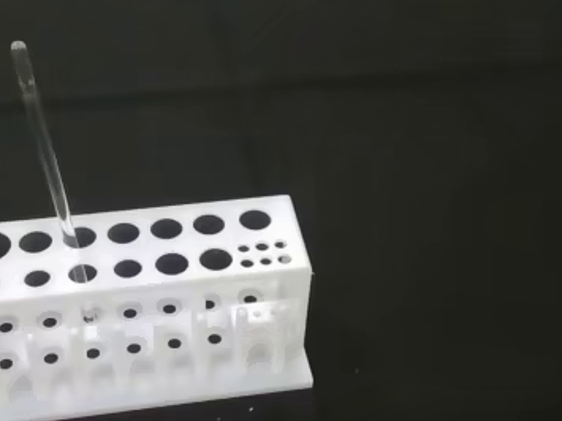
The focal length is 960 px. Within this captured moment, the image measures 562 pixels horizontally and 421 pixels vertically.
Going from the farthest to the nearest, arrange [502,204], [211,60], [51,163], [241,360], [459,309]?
[211,60] > [502,204] > [459,309] > [241,360] > [51,163]

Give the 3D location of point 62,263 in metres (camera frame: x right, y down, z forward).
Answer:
(-0.139, 0.034, 0.609)

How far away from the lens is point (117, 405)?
0.634 metres

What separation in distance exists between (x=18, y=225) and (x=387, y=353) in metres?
0.271

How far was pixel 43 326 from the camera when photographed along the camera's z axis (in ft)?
2.018

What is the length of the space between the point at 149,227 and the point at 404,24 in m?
0.459

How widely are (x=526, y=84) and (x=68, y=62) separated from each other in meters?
0.432

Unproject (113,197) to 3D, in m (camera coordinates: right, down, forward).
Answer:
(-0.137, -0.011, 0.785)

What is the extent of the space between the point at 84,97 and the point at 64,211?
0.952 ft

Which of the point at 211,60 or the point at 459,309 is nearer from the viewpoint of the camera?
the point at 459,309

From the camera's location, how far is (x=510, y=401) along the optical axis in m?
0.665

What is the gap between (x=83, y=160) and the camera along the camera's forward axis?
2.672 feet

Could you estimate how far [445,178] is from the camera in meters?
0.828

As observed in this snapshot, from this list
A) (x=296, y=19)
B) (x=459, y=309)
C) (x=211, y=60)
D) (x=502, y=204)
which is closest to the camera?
(x=459, y=309)

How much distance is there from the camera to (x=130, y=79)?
2.952ft

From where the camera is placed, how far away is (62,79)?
89.3 centimetres

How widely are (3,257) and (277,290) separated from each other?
177 millimetres

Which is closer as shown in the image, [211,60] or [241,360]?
[241,360]

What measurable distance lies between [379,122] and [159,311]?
33.6 centimetres

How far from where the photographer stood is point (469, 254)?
764mm

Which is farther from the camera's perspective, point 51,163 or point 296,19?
point 296,19

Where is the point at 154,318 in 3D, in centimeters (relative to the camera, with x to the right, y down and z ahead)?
(-8.3, 7.1, 62.8)

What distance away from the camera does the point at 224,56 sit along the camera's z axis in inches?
36.83
